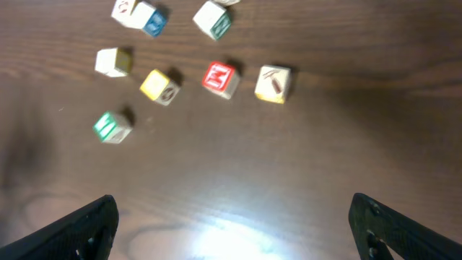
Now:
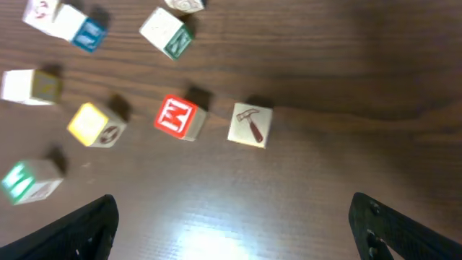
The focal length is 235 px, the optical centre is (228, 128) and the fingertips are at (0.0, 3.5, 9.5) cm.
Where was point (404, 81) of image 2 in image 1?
[398, 50]
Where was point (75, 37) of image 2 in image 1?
[146, 25]
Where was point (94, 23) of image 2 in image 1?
[159, 15]
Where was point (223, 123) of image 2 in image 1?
[252, 85]
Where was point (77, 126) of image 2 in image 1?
[147, 86]
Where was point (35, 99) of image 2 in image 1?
[116, 69]
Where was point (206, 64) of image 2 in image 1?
[240, 43]
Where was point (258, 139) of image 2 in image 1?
[277, 91]
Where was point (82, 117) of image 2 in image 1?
[151, 79]
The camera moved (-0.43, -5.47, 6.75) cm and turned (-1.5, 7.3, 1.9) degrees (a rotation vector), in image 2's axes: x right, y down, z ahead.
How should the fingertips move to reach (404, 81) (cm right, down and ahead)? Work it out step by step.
Same point in image 1: (398, 50)
Lens distortion: small
Corrected for the turn = (398, 50) rotated by (1.5, -7.3, -1.9) degrees = (355, 45)
Disparity in x = 355 - 404 = -49 px
Pixels from centre = 355 - 228 = 127 px
Depth = (focal length · move right - pixels from centre · move ahead) / disparity = (235 · (-0.43) - 127 · 6.75) / (-49) = (-101.05 - 857.25) / (-49) = -958.3 / (-49) = 19.6 cm
Right of the camera ≈ 14.9 cm
Down from the camera ≈ -4.0 cm
From the fingertips = (right, down, depth) - fingertips = (14.9, -4.0, 19.6) - (0.0, 3.5, 9.5) = (14.9, -7.5, 10.1) cm
Is that point where the fingertips would close? no
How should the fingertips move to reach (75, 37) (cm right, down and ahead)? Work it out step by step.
Same point in image 1: (146, 25)
Lens distortion: small
Corrected for the turn = (146, 25) rotated by (1.5, -7.3, -1.9) degrees = (106, 15)
Disparity in x = 106 - 75 = 31 px
Pixels from centre = 106 - 228 = -122 px
Depth = (focal length · move right - pixels from centre · move ahead) / disparity = (235 · (-0.43) - (-122) · 6.75) / 31 = (-101.05 - (-823.5)) / 31 = 722.45 / 31 = 23.3 cm
Right of the camera ≈ -15.4 cm
Down from the camera ≈ -9.2 cm
From the fingertips = (right, down, depth) - fingertips = (-15.4, -9.2, 23.3) - (0.0, 3.5, 9.5) = (-15.4, -12.7, 13.8) cm
Is that point where the fingertips would close? no
